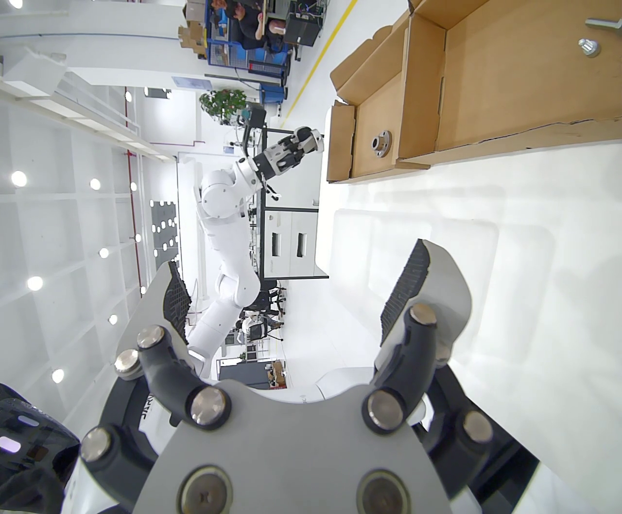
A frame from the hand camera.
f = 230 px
The scene depth at the surface at [101, 310] is 15 ft.
The distance from the camera to the surface at [311, 357] is 11 ft.
The surface at [259, 203] lies at roughly 4 ft from the camera.
Seen from the camera, the surface at [56, 139] lies at a depth of 12 ft.
